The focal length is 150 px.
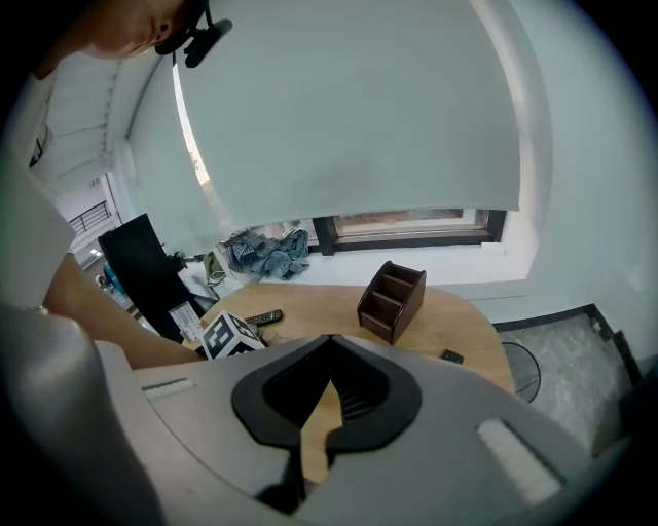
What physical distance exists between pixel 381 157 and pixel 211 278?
1244mm

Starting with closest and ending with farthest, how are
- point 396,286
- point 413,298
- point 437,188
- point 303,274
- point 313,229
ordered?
1. point 413,298
2. point 396,286
3. point 437,188
4. point 303,274
5. point 313,229

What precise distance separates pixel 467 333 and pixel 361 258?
58.6 centimetres

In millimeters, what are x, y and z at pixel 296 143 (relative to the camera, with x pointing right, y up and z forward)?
(-155, 519, 588)

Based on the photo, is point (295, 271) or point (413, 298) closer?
point (413, 298)

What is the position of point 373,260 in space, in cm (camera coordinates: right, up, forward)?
(21.3, -0.3, 76.4)

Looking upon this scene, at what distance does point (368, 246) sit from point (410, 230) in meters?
0.263

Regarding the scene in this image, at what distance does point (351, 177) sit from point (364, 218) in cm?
35.3

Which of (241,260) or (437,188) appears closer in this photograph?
(437,188)

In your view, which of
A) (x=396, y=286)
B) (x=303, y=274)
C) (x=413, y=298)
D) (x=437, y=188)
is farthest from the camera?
(x=303, y=274)

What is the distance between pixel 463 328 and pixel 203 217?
168.8cm

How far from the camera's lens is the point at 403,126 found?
16.73 inches

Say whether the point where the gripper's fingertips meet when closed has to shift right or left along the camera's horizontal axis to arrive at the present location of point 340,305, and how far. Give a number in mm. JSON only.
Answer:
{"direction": "right", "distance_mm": 36}

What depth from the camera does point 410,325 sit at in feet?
1.154

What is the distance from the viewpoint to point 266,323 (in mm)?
453

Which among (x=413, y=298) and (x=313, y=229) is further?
(x=313, y=229)

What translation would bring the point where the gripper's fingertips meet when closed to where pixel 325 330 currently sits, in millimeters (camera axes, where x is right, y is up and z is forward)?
(-9, -138, 292)

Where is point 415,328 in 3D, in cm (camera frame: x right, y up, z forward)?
(21.0, -17.1, 34.0)

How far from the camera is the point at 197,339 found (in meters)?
0.432

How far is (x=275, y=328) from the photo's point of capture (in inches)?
17.27

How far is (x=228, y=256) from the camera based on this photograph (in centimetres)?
68.9

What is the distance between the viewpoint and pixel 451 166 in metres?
0.435

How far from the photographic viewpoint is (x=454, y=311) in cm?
33.9

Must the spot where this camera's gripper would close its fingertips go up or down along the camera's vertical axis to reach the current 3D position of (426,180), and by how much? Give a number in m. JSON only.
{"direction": "up", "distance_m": 0.354}

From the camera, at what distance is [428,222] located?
0.802 meters

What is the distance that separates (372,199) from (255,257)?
645 mm

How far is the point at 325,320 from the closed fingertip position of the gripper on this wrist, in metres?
0.345
